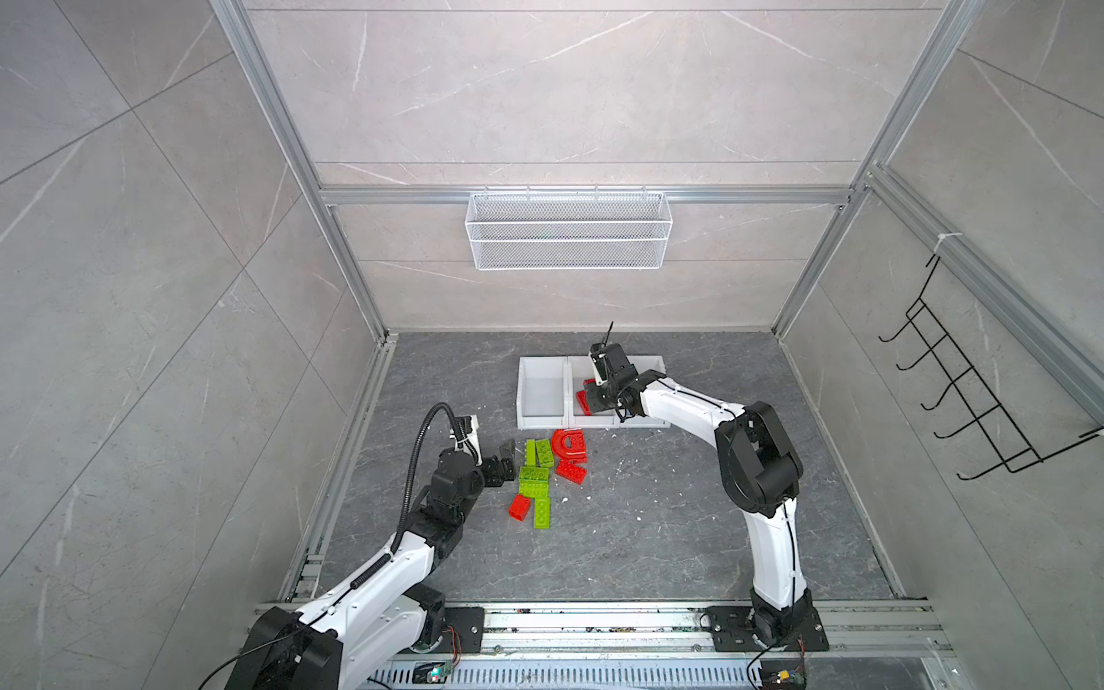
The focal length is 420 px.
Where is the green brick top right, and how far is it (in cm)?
(543, 448), 97.2 cm
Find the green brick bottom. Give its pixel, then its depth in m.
(541, 507), 0.892 m
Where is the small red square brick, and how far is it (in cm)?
(518, 509), 88.8 cm
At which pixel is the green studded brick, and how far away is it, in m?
(529, 489), 0.917 m
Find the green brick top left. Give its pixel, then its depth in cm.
(530, 445), 96.2 cm
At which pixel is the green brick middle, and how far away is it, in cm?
(527, 472), 93.1 cm
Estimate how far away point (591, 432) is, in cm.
101.3
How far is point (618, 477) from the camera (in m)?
0.94
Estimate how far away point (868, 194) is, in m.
0.93
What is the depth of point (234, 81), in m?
0.73
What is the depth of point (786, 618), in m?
0.63
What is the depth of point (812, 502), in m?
0.91
